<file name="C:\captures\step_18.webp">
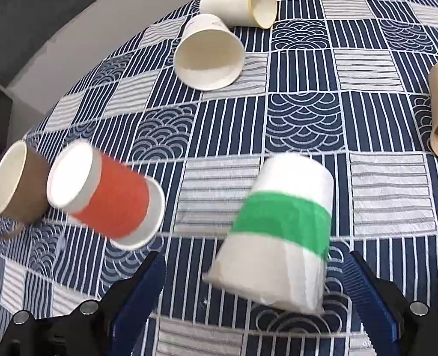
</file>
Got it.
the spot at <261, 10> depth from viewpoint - 31 cm.
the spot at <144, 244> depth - 23 cm.
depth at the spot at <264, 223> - 14 cm.
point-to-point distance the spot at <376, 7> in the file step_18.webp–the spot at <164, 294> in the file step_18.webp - 46 cm.
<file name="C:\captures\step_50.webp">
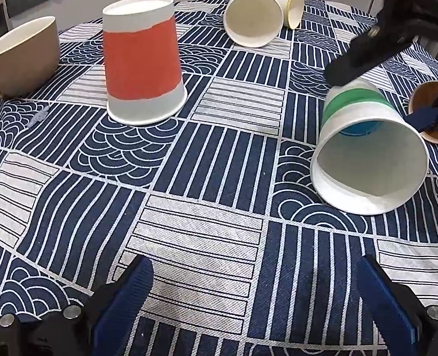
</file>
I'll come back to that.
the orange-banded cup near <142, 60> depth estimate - 17 cm.
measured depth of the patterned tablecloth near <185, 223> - 15 cm.
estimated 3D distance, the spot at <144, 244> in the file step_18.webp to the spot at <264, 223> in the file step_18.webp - 13 cm.
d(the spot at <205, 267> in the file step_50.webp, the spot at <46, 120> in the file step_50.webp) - 20 cm.
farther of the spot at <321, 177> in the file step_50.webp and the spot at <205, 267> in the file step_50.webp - The spot at <321, 177> in the file step_50.webp.
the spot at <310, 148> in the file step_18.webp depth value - 22 cm.
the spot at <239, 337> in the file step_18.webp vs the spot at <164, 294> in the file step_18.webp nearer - The spot at <239, 337> in the file step_18.webp.
